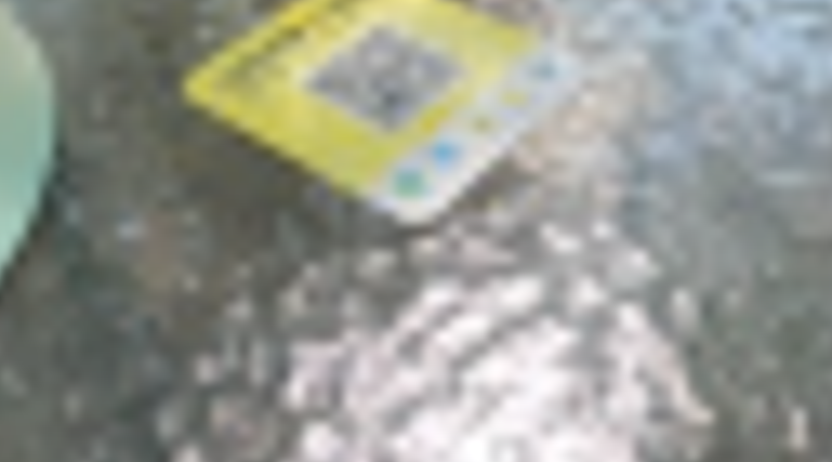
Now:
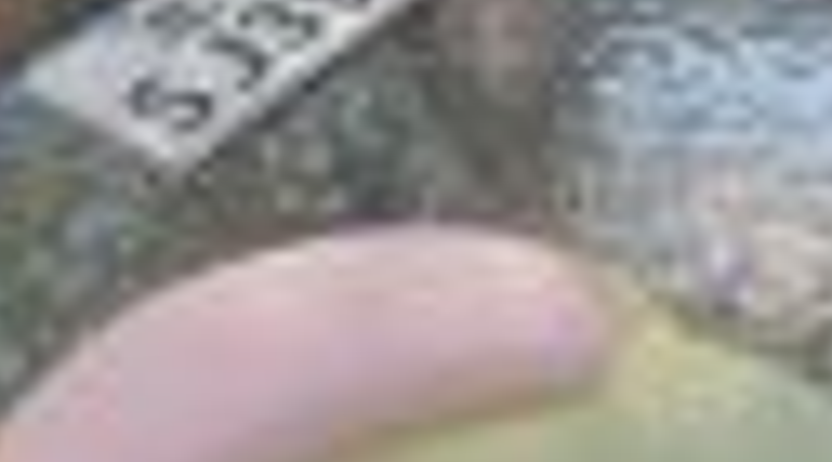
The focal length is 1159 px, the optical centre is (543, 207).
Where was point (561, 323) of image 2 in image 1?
out of view
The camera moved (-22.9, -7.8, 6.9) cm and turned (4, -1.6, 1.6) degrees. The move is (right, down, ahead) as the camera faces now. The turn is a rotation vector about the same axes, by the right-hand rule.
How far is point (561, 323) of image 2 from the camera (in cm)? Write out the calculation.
Same point in image 1: out of view, so can't triangulate
Estimated depth ~ 27.2 cm
